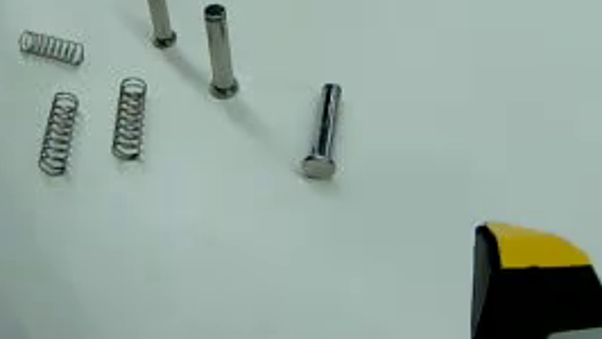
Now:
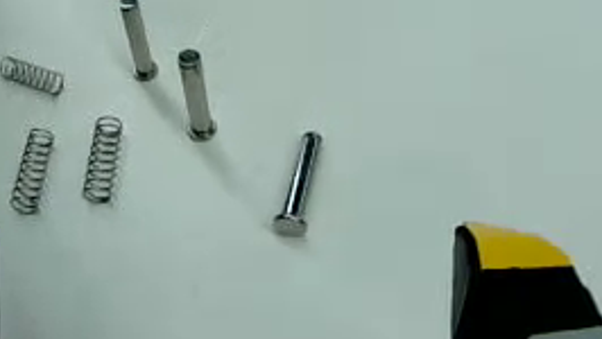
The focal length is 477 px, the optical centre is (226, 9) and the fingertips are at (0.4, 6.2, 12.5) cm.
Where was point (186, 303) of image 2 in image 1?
[220, 251]
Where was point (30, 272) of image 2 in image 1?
[61, 233]
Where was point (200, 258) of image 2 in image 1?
[231, 206]
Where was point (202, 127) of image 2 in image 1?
[225, 85]
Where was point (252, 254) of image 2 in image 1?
[281, 199]
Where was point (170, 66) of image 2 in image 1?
[192, 27]
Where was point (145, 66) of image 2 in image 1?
[165, 33]
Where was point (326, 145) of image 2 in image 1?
[346, 97]
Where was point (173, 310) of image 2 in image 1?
[207, 258]
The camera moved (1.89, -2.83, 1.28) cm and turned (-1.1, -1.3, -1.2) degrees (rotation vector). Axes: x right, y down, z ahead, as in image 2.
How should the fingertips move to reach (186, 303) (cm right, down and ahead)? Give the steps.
Match in image 1: (220, 251)
Lens distortion: too large to triangulate
Estimated depth ≈ 18.8 cm
Right of the camera ≈ -1.8 cm
Down from the camera ≈ 13.5 cm
Offset = (right, down, depth) - fingertips = (-1.8, 13.5, 18.8) - (0.4, 6.2, 12.5) = (-2.2, 7.3, 6.3) cm
If I closed now, would that point be between the fingertips? no
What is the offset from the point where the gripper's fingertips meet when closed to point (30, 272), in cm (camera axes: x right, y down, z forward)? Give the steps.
Match in image 1: (61, 233)
Lens distortion: too large to triangulate
Estimated depth ≈ 20.1 cm
Right of the camera ≈ -10.0 cm
Down from the camera ≈ 13.4 cm
Offset = (right, down, depth) - fingertips = (-10.0, 13.4, 20.1) - (0.4, 6.2, 12.5) = (-10.4, 7.2, 7.6) cm
If I closed now, would that point be between the fingertips? no
